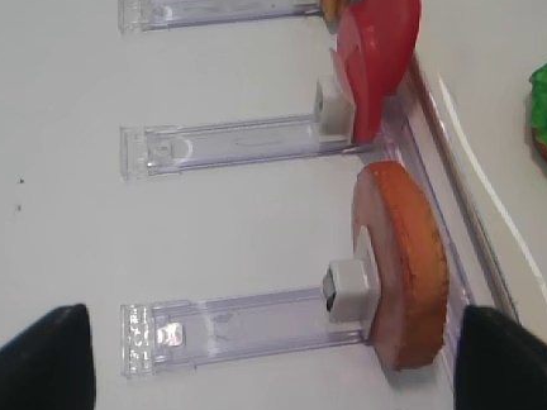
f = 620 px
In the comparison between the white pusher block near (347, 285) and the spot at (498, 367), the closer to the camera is the spot at (498, 367).
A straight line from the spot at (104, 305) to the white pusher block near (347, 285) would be 13 cm long.
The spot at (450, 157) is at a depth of 38 cm.
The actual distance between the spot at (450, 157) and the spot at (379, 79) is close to 7 cm.
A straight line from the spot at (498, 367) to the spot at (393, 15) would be 27 cm long.
